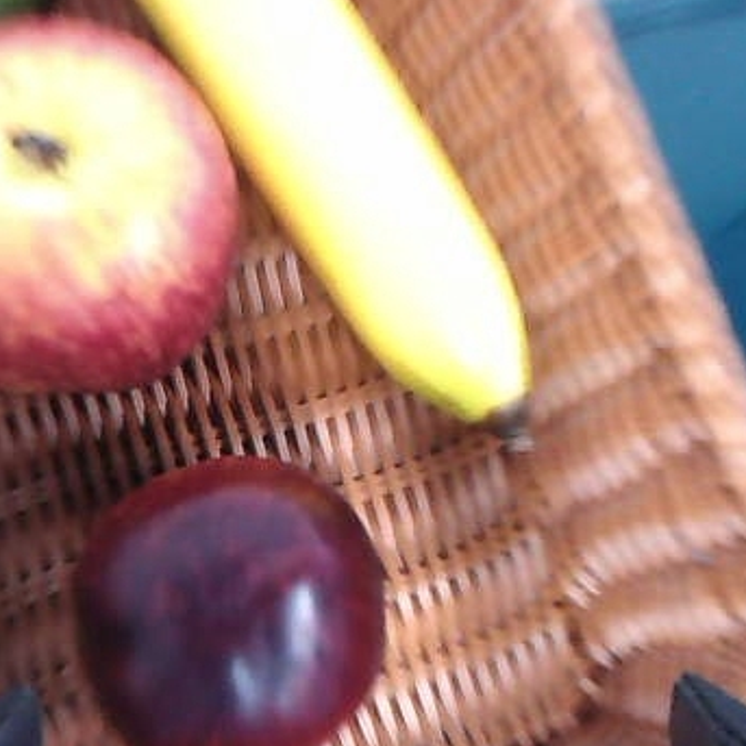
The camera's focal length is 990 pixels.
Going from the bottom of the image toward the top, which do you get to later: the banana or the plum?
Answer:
the banana
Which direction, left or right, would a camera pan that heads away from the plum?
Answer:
right
